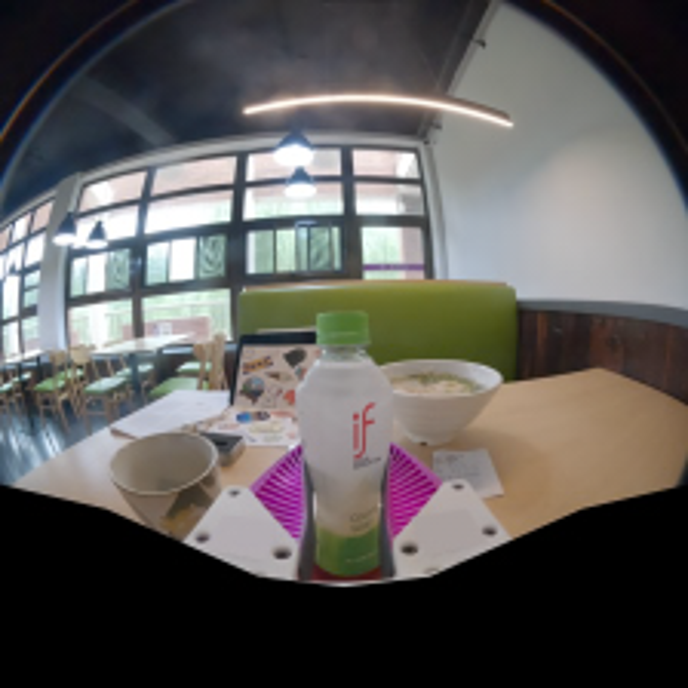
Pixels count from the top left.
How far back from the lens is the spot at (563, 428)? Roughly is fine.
32 cm, roughly.
